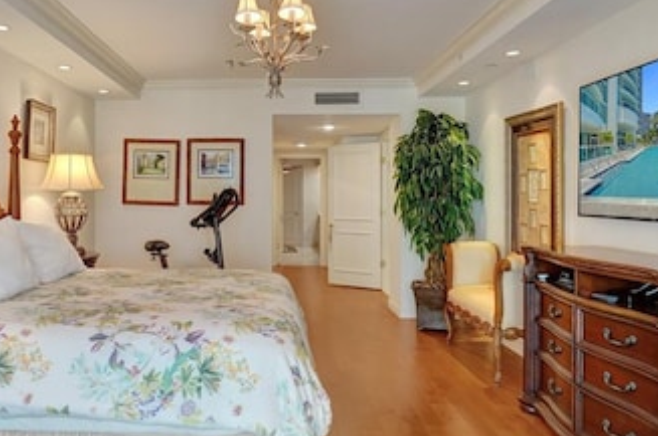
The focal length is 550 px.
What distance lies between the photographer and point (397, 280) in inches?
242

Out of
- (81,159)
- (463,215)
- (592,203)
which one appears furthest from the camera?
(463,215)

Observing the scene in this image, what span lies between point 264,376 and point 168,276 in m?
1.48

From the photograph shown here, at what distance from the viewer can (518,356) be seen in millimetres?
4778

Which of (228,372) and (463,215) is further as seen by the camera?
(463,215)

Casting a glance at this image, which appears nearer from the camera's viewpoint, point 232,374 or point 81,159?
point 232,374

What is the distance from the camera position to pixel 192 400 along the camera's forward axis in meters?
1.99

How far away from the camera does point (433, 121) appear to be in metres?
5.45

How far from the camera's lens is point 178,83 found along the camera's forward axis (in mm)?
5497

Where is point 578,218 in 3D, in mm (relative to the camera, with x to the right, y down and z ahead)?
(1546, -13, 3788)

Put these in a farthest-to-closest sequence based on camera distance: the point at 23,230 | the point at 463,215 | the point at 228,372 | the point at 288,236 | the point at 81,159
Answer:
the point at 288,236, the point at 463,215, the point at 81,159, the point at 23,230, the point at 228,372

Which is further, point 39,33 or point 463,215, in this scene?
point 463,215

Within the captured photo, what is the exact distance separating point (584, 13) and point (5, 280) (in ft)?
11.0

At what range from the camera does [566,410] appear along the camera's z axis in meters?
3.10

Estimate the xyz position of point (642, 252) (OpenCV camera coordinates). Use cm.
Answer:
(157, 16, 311)

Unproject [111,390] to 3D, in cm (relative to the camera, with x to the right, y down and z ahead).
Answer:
(-80, 63, 196)

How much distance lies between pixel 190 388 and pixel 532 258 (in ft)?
7.42

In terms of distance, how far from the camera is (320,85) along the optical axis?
18.5 feet

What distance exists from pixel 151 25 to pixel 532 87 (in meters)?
2.87

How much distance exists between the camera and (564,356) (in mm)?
3127

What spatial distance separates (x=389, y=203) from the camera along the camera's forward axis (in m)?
6.84

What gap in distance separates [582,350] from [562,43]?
2.07 m

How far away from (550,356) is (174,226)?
12.2 ft
